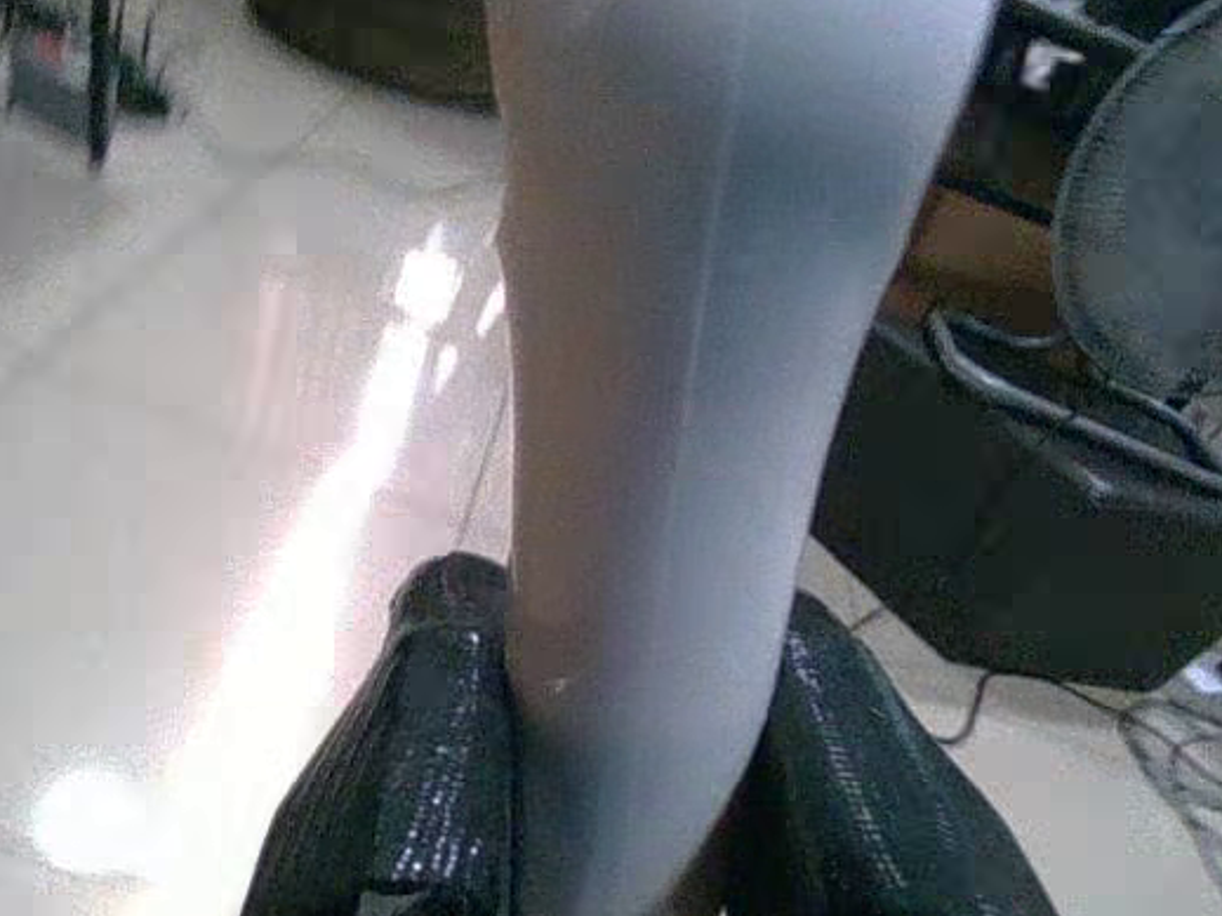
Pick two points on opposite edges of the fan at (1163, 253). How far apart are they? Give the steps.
Real size: about 40.1 cm
Edges: (1163, 31), (1163, 396)
Size in pixels = 396 - 31 = 365 px
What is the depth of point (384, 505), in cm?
103.2
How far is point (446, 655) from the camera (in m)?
0.068
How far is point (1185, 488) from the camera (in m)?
1.075
